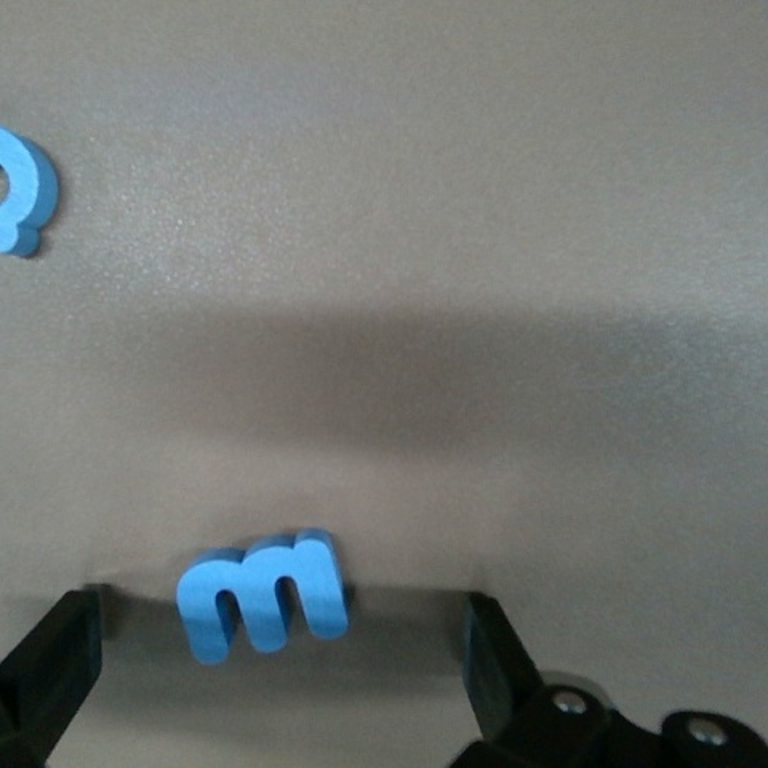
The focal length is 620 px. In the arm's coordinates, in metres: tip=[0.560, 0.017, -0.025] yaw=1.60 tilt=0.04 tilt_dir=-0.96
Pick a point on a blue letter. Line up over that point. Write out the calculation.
Blue letter: at (266, 594)
Where the gripper would land: (283, 625)
Gap right in the image ≈ 0.000 m
Gap up in the image ≈ 0.020 m
Image right, in the arm's axes = (cos(yaw), sin(yaw)) = (cos(1.60), sin(1.60)) = (-0.029, 1.000)
Image up, in the arm's axes = (-sin(yaw), cos(yaw)) = (-1.000, -0.029)
Move = gap right × image right + gap up × image up = 0.000 × (-0.029, 1.000) + 0.020 × (-1.000, -0.029) = (-0.020, -0.001) m
Goal = tip + move = (0.560, 0.017) + (-0.020, -0.001) = (0.540, 0.016) m
Length of the move = √((-0.020)² + (-0.001)²) = 0.02002 m
Lined up before moving (within 0.02 m)? 0.02002 ≥ 0.02, so no
